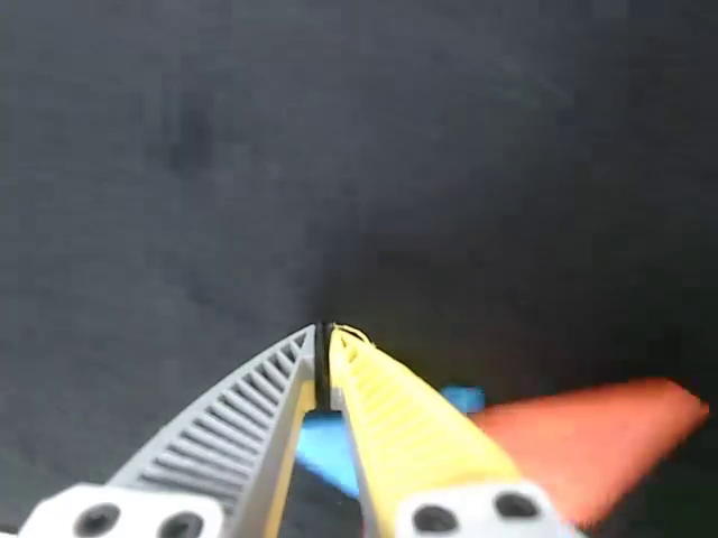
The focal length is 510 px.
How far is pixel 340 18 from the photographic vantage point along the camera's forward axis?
0.107 m

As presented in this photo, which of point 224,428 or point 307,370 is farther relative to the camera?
point 307,370

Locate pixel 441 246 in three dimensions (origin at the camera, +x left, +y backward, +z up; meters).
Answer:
(-0.023, -0.122, 0.004)

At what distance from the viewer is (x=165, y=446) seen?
0.087m

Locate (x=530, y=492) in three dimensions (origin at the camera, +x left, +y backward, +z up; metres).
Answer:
(-0.027, -0.075, -0.034)

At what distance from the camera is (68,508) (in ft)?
0.233

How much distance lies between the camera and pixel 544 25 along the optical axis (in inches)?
3.97

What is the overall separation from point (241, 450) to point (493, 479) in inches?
1.65

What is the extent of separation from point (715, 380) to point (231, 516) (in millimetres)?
121

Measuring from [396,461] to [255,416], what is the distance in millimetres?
27

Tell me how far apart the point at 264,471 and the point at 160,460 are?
17mm

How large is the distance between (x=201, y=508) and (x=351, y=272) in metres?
0.069

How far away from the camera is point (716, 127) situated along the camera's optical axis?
10.4cm

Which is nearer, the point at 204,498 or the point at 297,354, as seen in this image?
the point at 204,498

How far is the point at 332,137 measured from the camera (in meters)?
0.116

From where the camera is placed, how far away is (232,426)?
94mm

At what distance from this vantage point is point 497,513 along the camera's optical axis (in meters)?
0.073

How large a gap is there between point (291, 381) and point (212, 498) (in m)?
0.031

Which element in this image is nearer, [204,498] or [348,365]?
[204,498]

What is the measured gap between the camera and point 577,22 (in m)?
0.100

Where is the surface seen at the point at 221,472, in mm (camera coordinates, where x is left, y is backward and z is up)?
(20, -82, -34)
